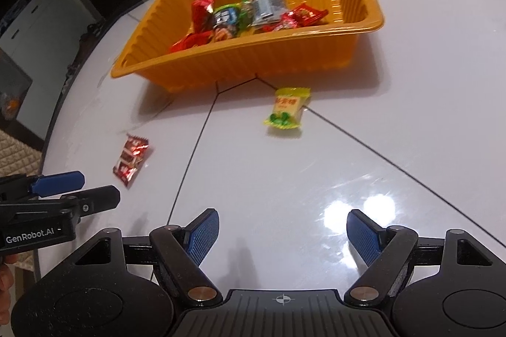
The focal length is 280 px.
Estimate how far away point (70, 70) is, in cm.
191.1
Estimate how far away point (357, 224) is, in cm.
12.1
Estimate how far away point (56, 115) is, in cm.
39.4
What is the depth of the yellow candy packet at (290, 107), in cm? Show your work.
Real size ≈ 2.5 cm
Edges: (275, 102), (301, 111)
Apparent size = √((301 − 275)² + (111 − 102)²) = 28 px
Depth = focal length × real size / apparent size = 280 × 2.5 / 28 = 25.0 cm
